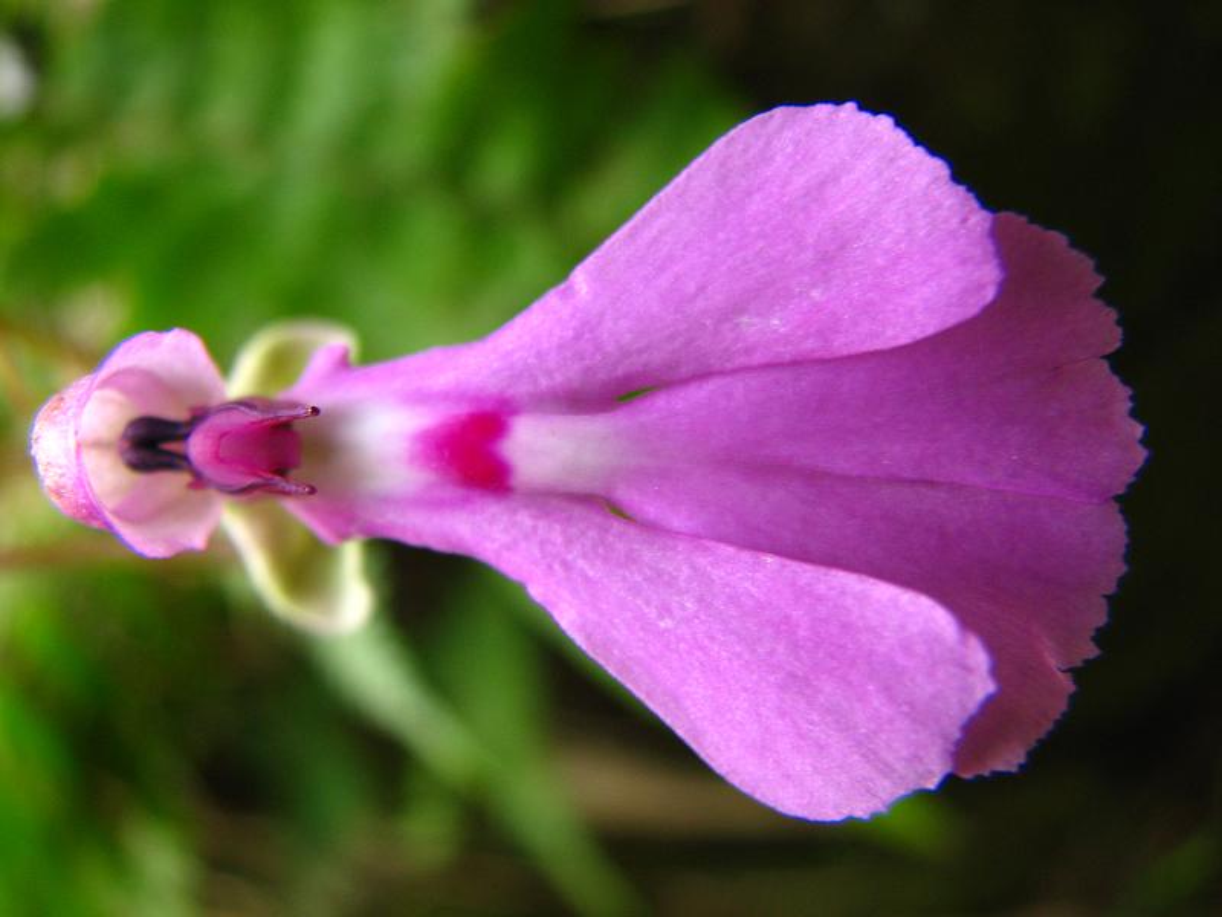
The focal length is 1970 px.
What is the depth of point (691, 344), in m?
0.052
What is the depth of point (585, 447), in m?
0.054
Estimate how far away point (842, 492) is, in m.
0.052
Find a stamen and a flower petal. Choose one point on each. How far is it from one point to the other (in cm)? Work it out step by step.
Stamen: pixel (223, 447), depth ≈ 5.5 cm
Flower petal: pixel (741, 648), depth ≈ 5.1 cm
Offset across the image ≈ 1.5 cm
Depth offset = 5.5 - 5.1 = 0.4 cm
Distance = √(offset across the image² + depth offset²) = √(1.5² + 0.4²) = 1.6 cm
